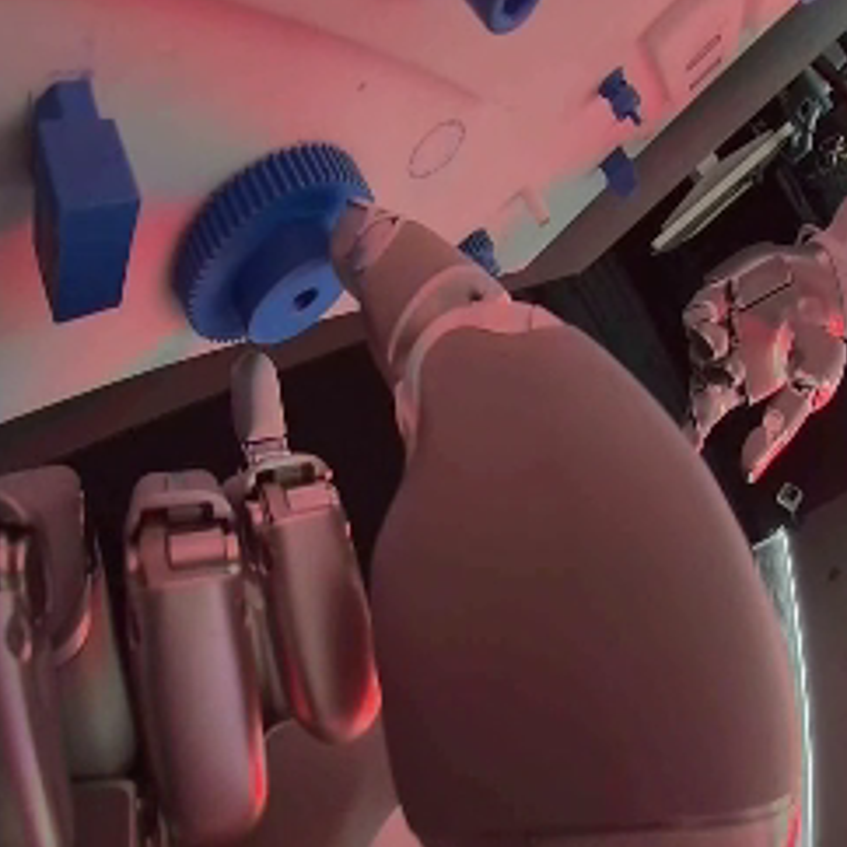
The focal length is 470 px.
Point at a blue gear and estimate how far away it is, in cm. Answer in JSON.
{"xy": [253, 267], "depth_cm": 11.7}
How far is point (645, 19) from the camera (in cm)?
14.8
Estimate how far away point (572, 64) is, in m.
0.153
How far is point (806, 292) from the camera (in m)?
0.243
